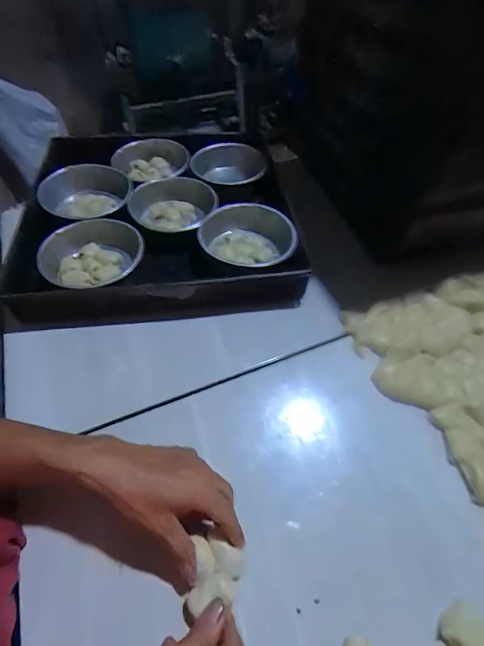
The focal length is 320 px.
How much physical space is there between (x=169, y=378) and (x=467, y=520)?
0.507m

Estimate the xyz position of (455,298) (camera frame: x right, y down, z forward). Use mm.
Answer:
(343, -40, 518)

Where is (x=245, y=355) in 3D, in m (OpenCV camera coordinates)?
(0.007, 0.064, 0.637)

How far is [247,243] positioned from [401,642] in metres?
0.543

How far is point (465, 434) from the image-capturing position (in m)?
0.396

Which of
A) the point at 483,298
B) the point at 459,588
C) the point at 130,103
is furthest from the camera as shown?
the point at 130,103

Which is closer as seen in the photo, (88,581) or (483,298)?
(88,581)

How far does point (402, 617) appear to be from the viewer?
338 millimetres

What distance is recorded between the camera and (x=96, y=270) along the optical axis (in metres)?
0.517

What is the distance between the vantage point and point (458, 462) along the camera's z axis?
38.2 cm

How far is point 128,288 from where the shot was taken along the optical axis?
458mm

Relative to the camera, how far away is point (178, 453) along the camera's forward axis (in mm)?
319

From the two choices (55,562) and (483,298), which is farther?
(483,298)

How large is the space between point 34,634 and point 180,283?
40.6 centimetres

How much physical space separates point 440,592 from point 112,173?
2.616 feet

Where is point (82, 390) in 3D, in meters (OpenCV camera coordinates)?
(-0.316, 0.134, 0.636)

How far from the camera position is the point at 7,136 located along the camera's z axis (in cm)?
147.2

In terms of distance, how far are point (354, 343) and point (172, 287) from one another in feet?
0.917

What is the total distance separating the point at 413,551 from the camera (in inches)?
14.26

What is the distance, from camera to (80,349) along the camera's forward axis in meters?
0.597

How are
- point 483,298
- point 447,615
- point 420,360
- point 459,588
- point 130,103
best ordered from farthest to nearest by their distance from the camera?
point 130,103 > point 483,298 > point 420,360 > point 459,588 > point 447,615

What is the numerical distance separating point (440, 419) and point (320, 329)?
250 mm

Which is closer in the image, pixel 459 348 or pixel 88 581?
pixel 88 581
